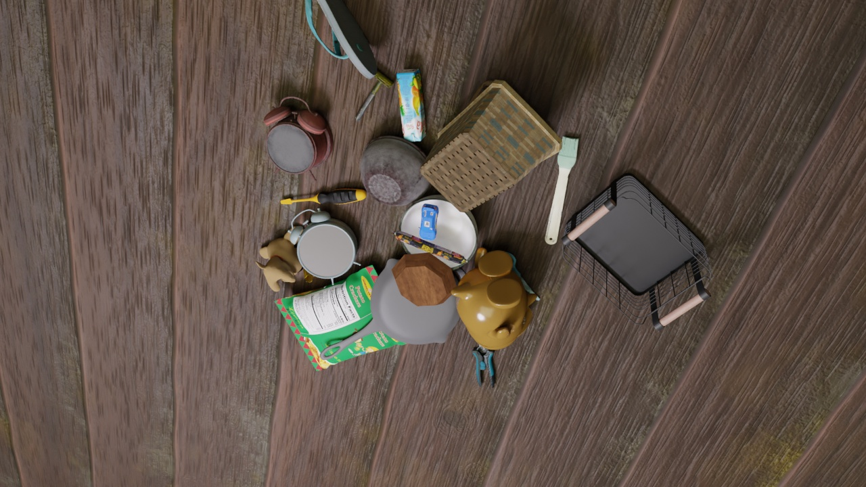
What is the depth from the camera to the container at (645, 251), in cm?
109.2
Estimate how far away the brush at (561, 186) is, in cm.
114.1
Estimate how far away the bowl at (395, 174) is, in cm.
115.9
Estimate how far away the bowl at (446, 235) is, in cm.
120.0
